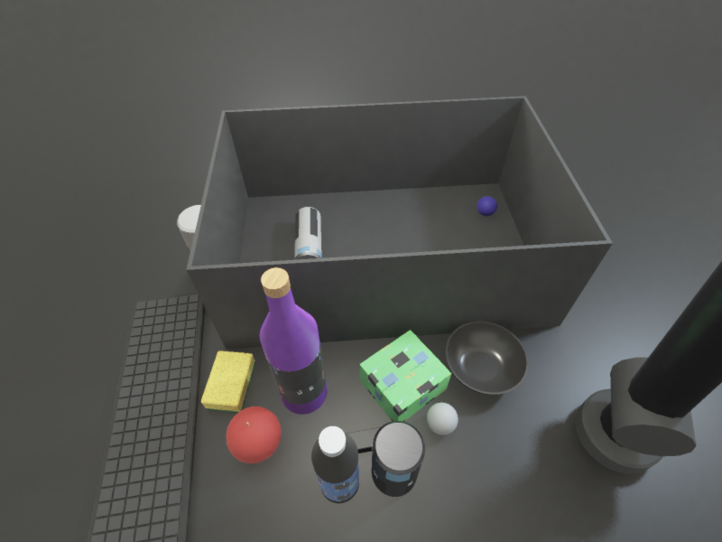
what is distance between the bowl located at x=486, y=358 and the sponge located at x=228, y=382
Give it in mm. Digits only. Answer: 430
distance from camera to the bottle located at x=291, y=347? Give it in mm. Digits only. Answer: 549
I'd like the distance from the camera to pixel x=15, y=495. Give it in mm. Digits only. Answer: 629
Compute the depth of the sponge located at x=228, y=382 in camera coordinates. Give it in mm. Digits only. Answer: 702
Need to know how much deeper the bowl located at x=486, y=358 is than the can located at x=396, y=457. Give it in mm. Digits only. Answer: 215
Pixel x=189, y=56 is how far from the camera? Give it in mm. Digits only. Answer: 1471
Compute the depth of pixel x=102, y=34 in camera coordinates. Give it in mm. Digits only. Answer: 1582
